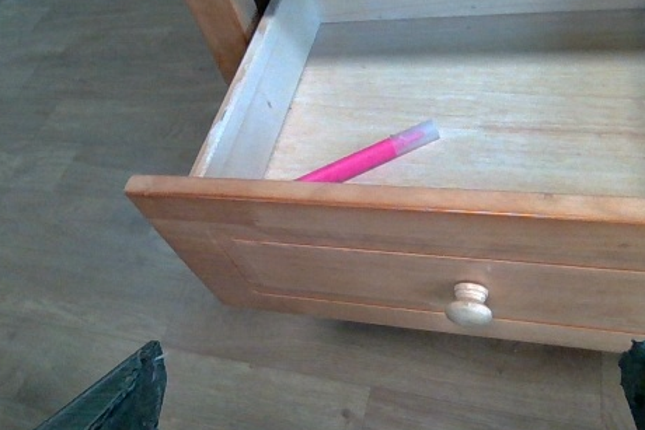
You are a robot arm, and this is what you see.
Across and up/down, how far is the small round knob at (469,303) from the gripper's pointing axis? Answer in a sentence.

You'd move 2.4 inches to the right and 4.3 inches down.

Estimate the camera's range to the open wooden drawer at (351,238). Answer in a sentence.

I'd say 11.3 inches.

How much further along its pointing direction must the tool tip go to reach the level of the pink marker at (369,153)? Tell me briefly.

12.0 inches in the pointing direction.

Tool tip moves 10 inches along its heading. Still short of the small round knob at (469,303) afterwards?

no

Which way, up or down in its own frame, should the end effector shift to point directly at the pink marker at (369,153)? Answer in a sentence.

For pointing at the pink marker at (369,153), the required vertical shift in the tool frame is down.

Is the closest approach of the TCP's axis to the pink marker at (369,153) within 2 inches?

no

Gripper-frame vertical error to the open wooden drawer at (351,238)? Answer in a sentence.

You'd move 3.1 inches down.

